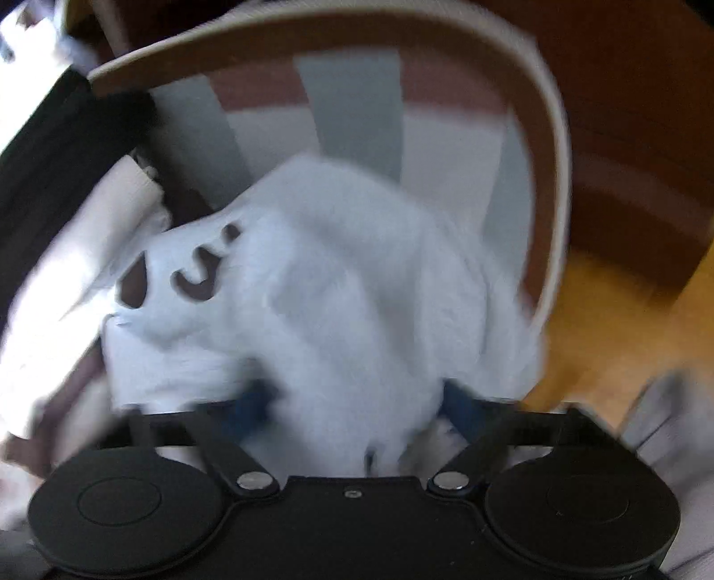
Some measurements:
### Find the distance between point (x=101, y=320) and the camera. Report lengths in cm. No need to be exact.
Approximately 22 centimeters.

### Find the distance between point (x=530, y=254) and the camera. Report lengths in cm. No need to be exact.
Approximately 21 centimeters.

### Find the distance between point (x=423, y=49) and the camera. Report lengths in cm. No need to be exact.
Approximately 14 centimeters.

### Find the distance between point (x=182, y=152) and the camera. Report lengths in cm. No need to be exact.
Approximately 24 centimeters.

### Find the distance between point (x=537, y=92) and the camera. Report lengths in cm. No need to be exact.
Approximately 14 centimeters.

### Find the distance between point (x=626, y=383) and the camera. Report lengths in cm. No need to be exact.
Approximately 18 centimeters.

